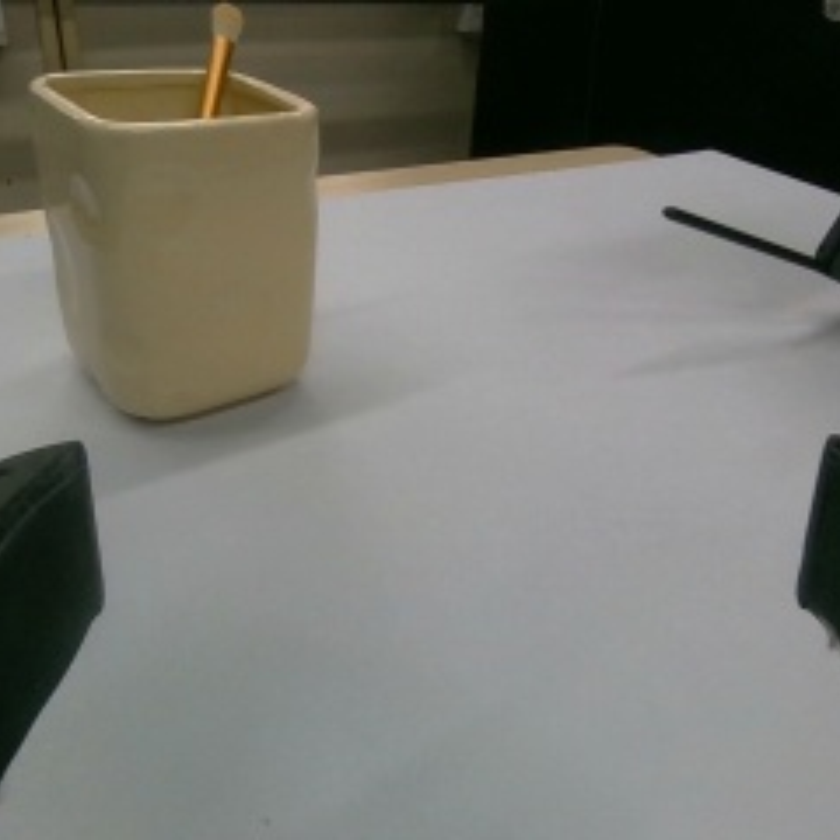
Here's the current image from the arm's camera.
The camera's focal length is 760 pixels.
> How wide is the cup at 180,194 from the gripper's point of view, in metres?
Approximately 0.093 metres
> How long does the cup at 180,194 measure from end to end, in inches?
Approximately 5.4 inches
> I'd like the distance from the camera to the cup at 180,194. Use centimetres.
Approximately 23.8 centimetres
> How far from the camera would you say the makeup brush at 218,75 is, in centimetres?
Approximately 29.5 centimetres
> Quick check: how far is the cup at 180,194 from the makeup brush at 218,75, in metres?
Approximately 0.085 metres
